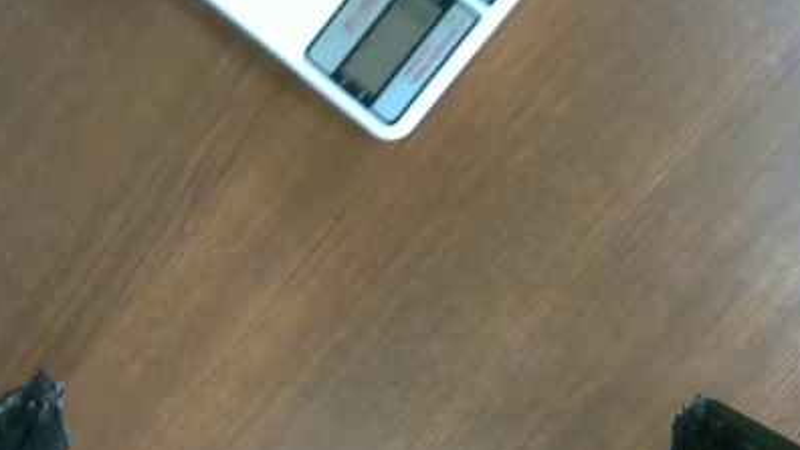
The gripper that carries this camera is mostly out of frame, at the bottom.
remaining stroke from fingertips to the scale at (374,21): 24.4 centimetres
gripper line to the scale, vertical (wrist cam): up by 1.1 centimetres
